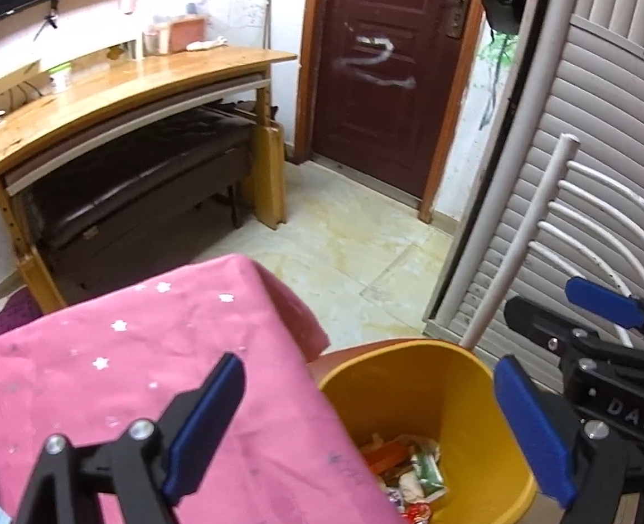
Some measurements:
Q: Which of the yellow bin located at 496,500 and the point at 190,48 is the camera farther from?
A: The point at 190,48, it's more distant.
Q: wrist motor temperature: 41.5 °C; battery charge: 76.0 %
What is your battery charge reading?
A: 76.0 %
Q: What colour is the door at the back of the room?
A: The door is dark reddish-brown.
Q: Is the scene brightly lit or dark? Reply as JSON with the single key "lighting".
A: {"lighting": "brightly lit"}
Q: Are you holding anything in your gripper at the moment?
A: No, the gripper's jaws are open and nothing is held between them.
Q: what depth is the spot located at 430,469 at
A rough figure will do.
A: 40 centimeters or so.
